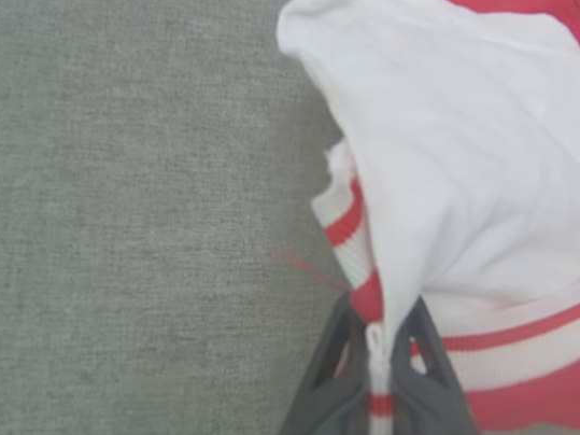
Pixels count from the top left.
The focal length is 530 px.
<question>How far does the camera sit from point (72,90)? A rough figure will do.</question>
<answer>Approximately 21 cm</answer>
<question>Could you tell me how far apart point (105,240) and point (257,78) really are? A rough figure will do.</question>
<answer>Approximately 8 cm</answer>
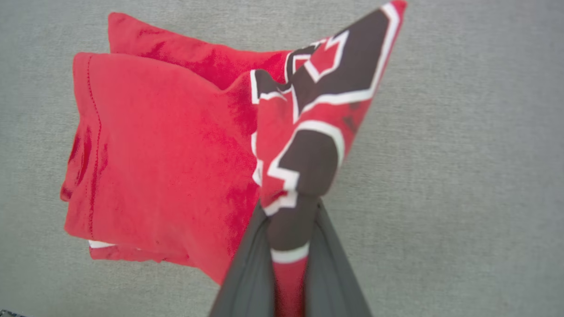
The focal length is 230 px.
<question>How far does the camera sit from point (199,54)? A rough figure will do.</question>
<answer>Approximately 16 cm</answer>
<question>Could you tell me how far apart point (133,80) and point (340,182) really are? A rough figure will do.</question>
<answer>Approximately 16 cm</answer>
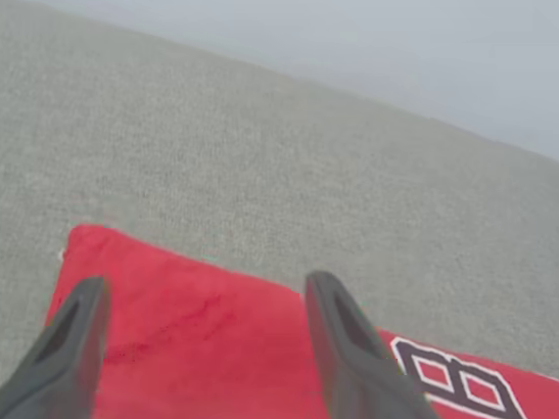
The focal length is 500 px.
<question>How far does the camera sit from point (49,227)? A rough figure will do.</question>
<answer>Approximately 22 cm</answer>
<question>Could you tell me how far apart point (523,72) and point (170,191) really are? A rough figure will do.</question>
<answer>Approximately 55 cm</answer>
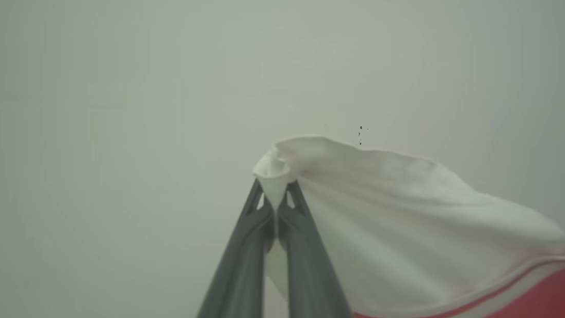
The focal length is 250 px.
<question>How far does the camera sit from point (163,145)? A rough figure will do.</question>
<answer>Approximately 39 cm</answer>
<question>Could you tell me how far apart point (263,100) and point (112,68) really are? A rough figure will do.</question>
<answer>Approximately 23 cm</answer>
